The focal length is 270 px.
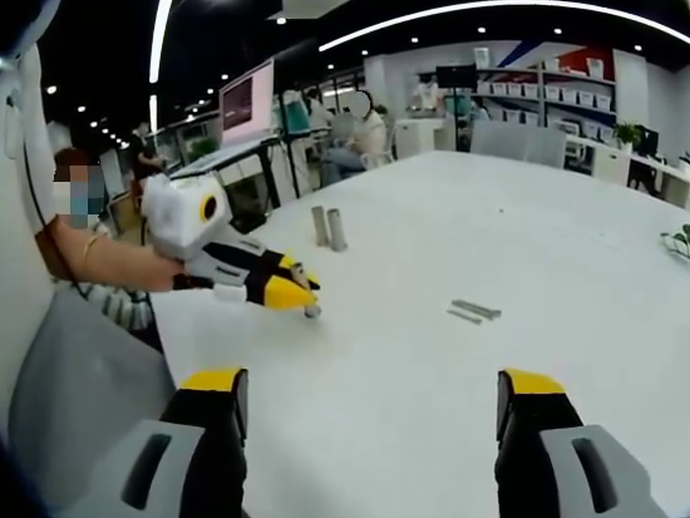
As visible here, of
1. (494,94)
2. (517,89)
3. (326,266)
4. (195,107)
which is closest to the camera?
(326,266)

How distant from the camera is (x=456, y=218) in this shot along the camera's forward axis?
0.459 meters

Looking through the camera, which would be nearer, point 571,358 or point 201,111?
point 571,358

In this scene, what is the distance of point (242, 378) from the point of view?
0.327 feet

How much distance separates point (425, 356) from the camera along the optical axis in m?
0.224

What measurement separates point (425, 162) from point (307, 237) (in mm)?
625

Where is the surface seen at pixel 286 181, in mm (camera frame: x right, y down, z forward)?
(-499, -656, 2154)

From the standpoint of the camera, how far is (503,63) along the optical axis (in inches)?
138.35

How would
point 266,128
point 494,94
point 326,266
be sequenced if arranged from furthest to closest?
point 494,94 → point 266,128 → point 326,266

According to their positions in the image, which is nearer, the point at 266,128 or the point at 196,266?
the point at 196,266

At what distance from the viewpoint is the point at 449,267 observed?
33.5 centimetres

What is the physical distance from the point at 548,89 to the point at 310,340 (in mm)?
5454

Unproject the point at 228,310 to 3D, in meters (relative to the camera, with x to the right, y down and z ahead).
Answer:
(-0.157, 0.069, 0.331)

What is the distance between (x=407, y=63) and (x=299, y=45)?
4.791 meters

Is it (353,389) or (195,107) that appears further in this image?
(195,107)

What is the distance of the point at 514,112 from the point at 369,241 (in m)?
5.352

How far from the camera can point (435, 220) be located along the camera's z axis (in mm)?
464

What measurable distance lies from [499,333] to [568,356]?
3.17 inches

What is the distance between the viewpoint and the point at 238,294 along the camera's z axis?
231 millimetres

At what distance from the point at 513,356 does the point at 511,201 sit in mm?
431

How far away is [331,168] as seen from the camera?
7.271ft

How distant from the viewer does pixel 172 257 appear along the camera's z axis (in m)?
0.221

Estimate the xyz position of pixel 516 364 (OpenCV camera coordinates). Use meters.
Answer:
(0.152, 0.096, 0.190)
